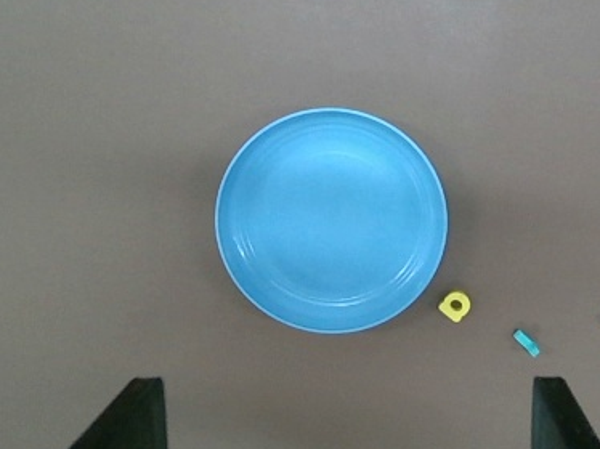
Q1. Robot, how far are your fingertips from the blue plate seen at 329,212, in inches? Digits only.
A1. 15.3

